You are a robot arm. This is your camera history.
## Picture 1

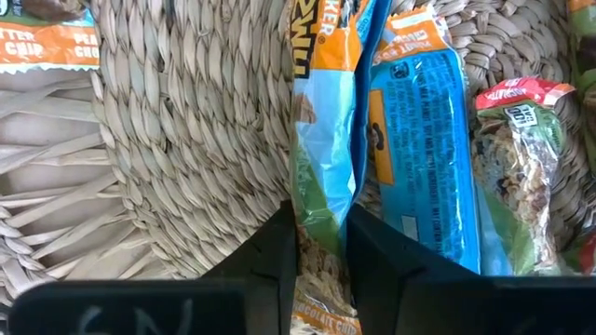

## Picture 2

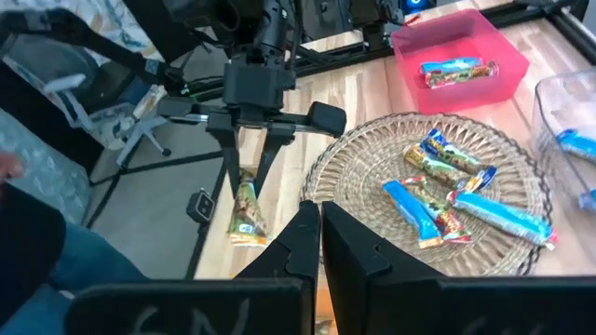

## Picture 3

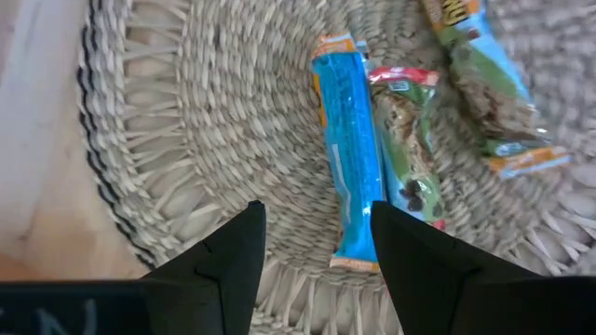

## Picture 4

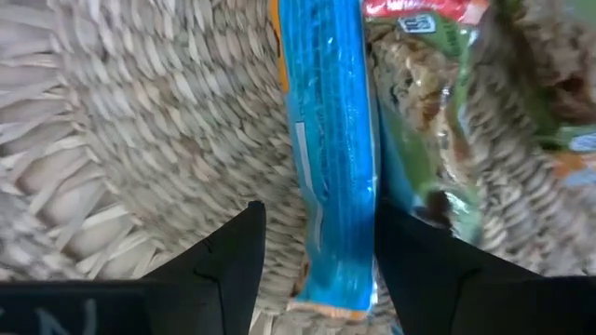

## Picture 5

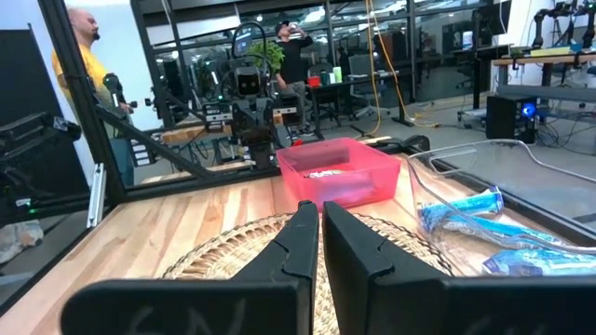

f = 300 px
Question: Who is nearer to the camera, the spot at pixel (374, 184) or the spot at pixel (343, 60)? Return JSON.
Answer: {"estimate": "spot at pixel (374, 184)"}

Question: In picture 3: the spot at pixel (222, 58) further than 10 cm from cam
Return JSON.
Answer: {"estimate": true}

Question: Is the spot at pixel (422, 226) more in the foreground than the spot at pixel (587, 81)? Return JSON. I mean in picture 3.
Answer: {"estimate": true}

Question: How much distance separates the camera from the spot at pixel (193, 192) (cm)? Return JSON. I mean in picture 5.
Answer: {"estimate_cm": 74.0}

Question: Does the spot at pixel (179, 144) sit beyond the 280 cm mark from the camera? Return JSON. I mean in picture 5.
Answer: {"estimate": false}

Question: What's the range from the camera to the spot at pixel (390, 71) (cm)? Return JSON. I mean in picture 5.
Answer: {"estimate_cm": 460.5}

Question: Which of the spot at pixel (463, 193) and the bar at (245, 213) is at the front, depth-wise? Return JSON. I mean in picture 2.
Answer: {"estimate": "bar at (245, 213)"}

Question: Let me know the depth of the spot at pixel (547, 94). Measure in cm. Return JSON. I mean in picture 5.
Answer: {"estimate_cm": 282.9}

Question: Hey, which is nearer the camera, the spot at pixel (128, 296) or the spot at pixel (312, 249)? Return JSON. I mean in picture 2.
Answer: {"estimate": "spot at pixel (128, 296)"}

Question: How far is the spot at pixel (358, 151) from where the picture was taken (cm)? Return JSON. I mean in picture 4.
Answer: {"estimate_cm": 9.1}

